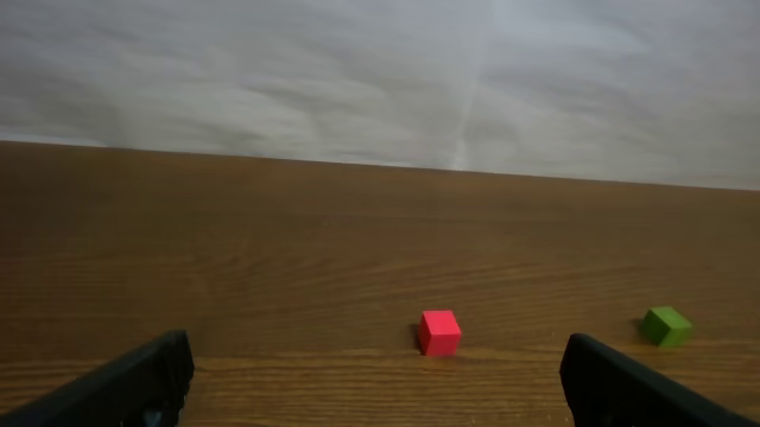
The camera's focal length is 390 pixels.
Q1. Jaw opening for the pink-red cube at [439, 332]?
[A] 3 centimeters
[B] 2 centimeters
A1. A

Q2. Find the distance between the pink-red cube at [439, 332] and the camera.
[A] 20 centimeters
[B] 31 centimeters
A2. B

Q3. So how far away from us is the green cube at [667, 326] in this picture?
[A] 10 centimeters
[B] 23 centimeters
[C] 35 centimeters
[D] 15 centimeters
A3. C

Q4. need distance the pink-red cube at [439, 332] to the green cube at [667, 326]
[A] 33 centimeters
[B] 23 centimeters
A4. B

